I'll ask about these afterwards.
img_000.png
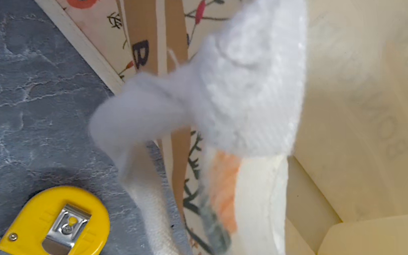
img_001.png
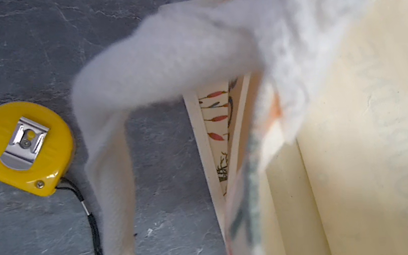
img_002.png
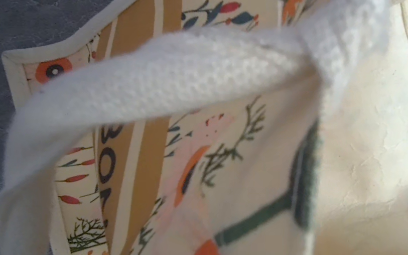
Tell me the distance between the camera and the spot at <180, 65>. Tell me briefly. The camera is 6.6 centimeters from the spot at <180, 65>.
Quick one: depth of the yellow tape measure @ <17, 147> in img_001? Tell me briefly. Approximately 26.9 centimeters.
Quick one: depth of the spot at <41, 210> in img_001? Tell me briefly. The spot at <41, 210> in img_001 sits about 28.9 centimeters away.
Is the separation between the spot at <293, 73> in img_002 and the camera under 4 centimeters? No.
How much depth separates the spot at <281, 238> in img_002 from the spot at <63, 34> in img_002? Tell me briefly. by 28.5 centimeters
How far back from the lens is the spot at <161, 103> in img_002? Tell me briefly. Looks like 7.0 centimeters.
